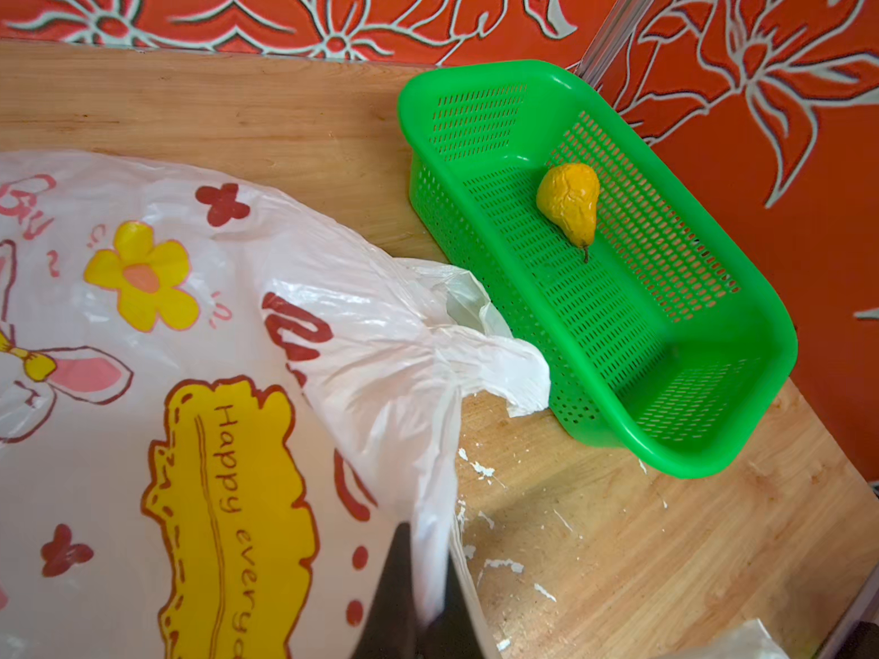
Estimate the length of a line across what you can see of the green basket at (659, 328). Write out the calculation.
Real span ≈ 38.1 cm
Edges: (422, 74), (744, 444)
Span in the image = √((744 - 422)² + (444 - 74)²) = 490 px
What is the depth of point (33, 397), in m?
0.201
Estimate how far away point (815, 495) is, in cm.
39.9
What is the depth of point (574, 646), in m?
0.265
